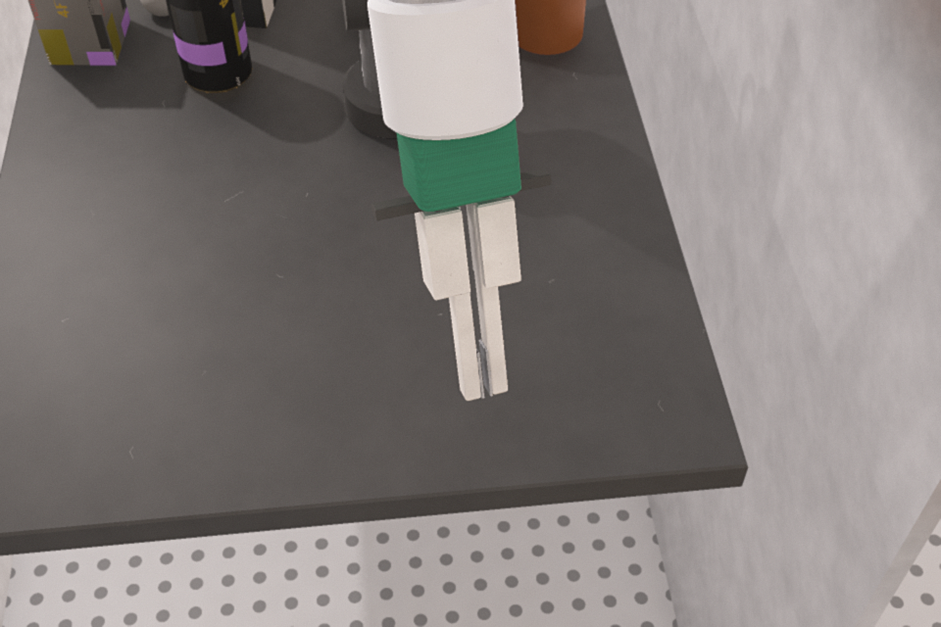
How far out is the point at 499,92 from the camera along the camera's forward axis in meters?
0.529

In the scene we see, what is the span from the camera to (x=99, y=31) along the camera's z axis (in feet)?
3.636

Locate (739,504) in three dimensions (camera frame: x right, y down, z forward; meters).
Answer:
(0.322, 0.228, 1.397)

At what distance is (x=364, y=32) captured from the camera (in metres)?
1.012

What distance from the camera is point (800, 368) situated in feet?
3.777

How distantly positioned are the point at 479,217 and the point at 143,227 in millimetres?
511

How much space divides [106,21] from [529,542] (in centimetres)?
108.8

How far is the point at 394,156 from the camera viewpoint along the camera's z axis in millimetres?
1056

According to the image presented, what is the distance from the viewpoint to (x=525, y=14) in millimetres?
1124

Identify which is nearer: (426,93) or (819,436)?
(426,93)

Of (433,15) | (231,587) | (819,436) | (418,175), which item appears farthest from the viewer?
(231,587)

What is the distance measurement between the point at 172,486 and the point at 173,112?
0.412 m

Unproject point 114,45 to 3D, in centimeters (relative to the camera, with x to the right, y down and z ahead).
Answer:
(-34.5, -26.0, 113.2)

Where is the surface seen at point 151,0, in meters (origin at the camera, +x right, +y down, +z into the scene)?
(-0.317, -0.311, 1.160)

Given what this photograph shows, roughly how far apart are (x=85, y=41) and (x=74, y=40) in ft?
0.033

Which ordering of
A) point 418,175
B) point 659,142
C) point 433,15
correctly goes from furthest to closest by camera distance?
1. point 659,142
2. point 418,175
3. point 433,15

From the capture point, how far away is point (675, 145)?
61.29 inches

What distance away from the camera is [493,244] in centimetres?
58.3

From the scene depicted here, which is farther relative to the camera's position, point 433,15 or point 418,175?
point 418,175

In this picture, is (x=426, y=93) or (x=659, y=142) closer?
(x=426, y=93)

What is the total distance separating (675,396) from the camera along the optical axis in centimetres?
88.6

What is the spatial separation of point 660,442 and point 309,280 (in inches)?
12.38

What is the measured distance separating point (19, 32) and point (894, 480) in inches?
69.29
